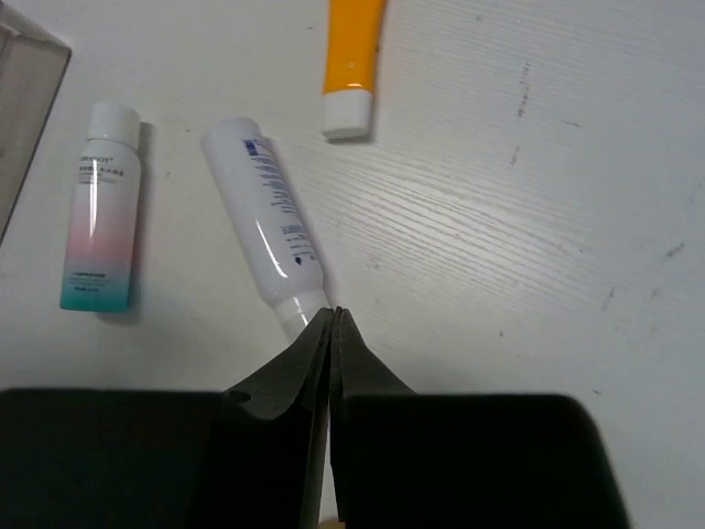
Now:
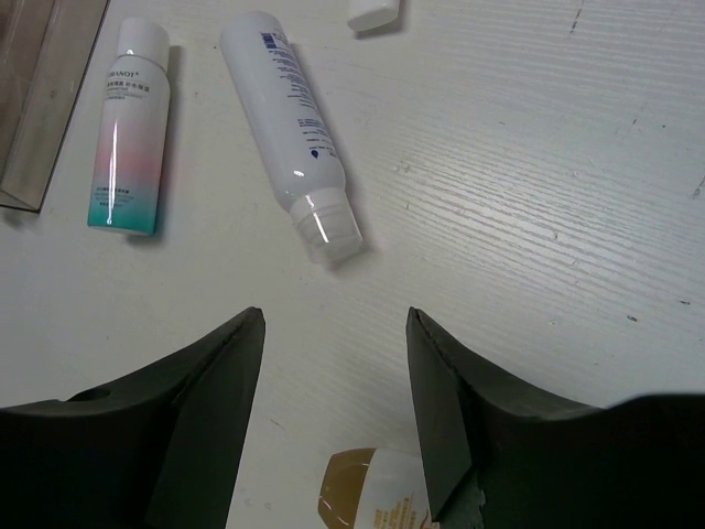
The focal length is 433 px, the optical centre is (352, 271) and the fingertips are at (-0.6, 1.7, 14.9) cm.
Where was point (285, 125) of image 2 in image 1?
[269, 232]
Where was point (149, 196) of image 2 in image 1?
[124, 276]
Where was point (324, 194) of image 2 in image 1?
[308, 296]
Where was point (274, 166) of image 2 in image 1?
[259, 267]
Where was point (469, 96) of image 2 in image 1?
[431, 208]
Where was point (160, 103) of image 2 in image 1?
[133, 184]
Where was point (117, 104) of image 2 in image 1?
[91, 189]
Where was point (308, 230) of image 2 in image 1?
[294, 329]
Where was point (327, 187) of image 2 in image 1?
[310, 290]
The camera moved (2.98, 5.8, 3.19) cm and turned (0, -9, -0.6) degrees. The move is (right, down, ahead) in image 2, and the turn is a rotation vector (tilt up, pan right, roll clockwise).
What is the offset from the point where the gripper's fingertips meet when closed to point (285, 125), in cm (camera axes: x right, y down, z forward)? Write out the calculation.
In image 1: (269, 232)
Lens distortion: small
With the camera's turn undone = (269, 232) rotated by (0, 9, 0.6) degrees = (338, 232)
Disparity in y = 232 − 125 = 107 px
Pixels from centre = 232 − 271 = -39 px
Depth = (focal length × move down − pixels from centre × move ahead) ÷ disparity = (433 × 5.8 − (-39) × 3.19) ÷ 107 = (2511.4 − (-124.41)) ÷ 107 = 2635.81 ÷ 107 = 24.6 cm
Right of the camera = (x − centre x) × depth ÷ focal length = (285 − 352) × 24.6 ÷ 433 = -3.8 cm
Down from the camera = (y − centre y) × depth ÷ focal length = (125 − 271) × 24.6 ÷ 433 = -8.3 cm
Offset = (right, down, depth) − fingertips = (-3.8, -8.3, 24.6) − (-0.6, 1.7, 14.9) = (-3.2, -10.0, 9.7) cm
If I closed now, would that point be between the fingertips? no
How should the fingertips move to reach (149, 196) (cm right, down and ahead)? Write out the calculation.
In image 1: (124, 276)
Lens distortion: small
With the camera's turn undone = (124, 276) rotated by (0, 9, 0.6) degrees = (205, 274)
Disparity in y = 274 − 196 = 78 px
Pixels from centre = 274 − 271 = 3 px
Depth = (focal length × move down − pixels from centre × move ahead) ÷ disparity = (433 × 5.8 − 3 × 3.19) ÷ 78 = (2511.4 − 9.57) ÷ 78 = 2501.83 ÷ 78 = 32.1 cm
Right of the camera ≈ -15.2 cm
Down from the camera ≈ -5.6 cm
Offset = (right, down, depth) − fingertips = (-15.2, -5.6, 32.1) − (-0.6, 1.7, 14.9) = (-14.6, -7.3, 17.2) cm
If I closed now, would that point be between the fingertips? no
